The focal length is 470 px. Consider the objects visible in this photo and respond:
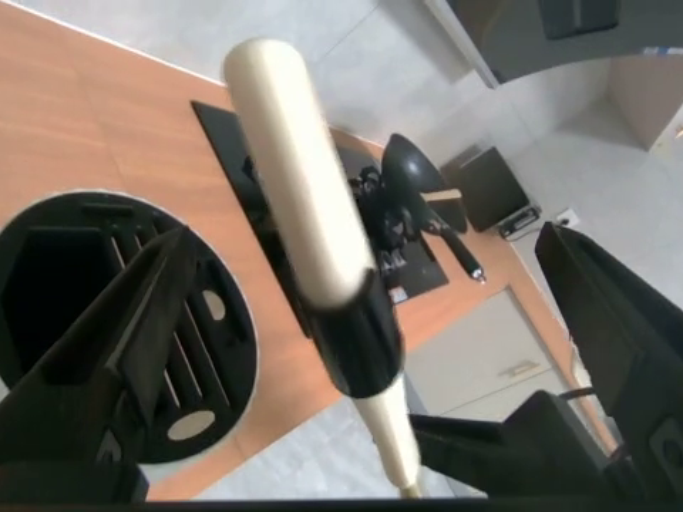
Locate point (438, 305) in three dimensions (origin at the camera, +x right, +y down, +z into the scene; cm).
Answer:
(24.5, 12.3, 117.5)

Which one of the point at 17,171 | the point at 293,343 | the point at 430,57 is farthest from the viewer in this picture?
the point at 430,57

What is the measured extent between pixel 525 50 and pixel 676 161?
129.3 centimetres

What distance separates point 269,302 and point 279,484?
3.565 ft

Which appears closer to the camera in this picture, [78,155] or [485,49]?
[78,155]

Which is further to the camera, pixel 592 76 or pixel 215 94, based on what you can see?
pixel 592 76

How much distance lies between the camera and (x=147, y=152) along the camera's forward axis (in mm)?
580

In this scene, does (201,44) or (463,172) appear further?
(463,172)

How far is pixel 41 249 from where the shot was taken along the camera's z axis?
181 mm

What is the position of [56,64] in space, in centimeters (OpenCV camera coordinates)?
(-33.1, -22.2, 53.0)

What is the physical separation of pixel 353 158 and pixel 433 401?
4.530 ft

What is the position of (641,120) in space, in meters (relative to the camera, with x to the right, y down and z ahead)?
(1.127, -0.512, 1.753)

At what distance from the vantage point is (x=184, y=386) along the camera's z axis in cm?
20.8

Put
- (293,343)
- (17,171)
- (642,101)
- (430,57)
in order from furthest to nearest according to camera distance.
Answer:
(642,101), (430,57), (293,343), (17,171)

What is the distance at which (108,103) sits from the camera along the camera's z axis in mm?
572

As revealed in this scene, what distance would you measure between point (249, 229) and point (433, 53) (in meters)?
0.703

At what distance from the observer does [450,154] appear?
5.733 ft

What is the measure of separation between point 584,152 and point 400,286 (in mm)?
1408

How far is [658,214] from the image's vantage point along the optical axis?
6.119 ft

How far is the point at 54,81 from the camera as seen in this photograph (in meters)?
0.515

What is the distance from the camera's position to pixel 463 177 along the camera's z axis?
1873 millimetres

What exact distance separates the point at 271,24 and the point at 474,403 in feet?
5.844

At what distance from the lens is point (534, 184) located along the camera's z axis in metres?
2.057
